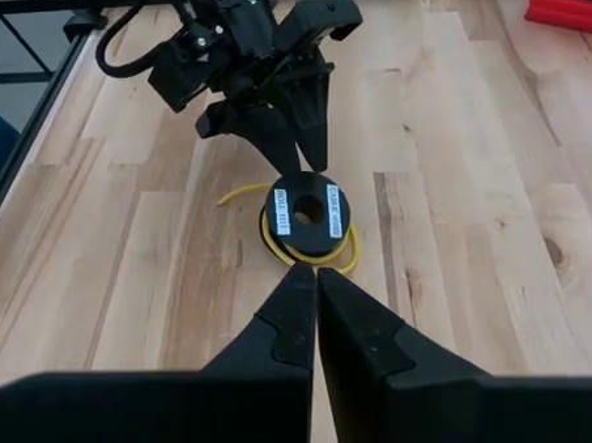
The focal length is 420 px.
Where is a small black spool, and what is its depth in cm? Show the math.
Pixel: (307, 207)
Opposite edges: (265, 214), (349, 214)
Size in the image = 349 - 265 = 84 px
True size ≈ 6.6 cm
Depth = focal length * true size / size in the image = 420 * 6.6 / 84 = 33.0 cm
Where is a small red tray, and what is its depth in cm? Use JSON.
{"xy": [580, 0], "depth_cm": 47.2}
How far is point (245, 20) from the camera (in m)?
0.301
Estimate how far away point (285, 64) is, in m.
0.296
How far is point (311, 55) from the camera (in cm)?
30.2
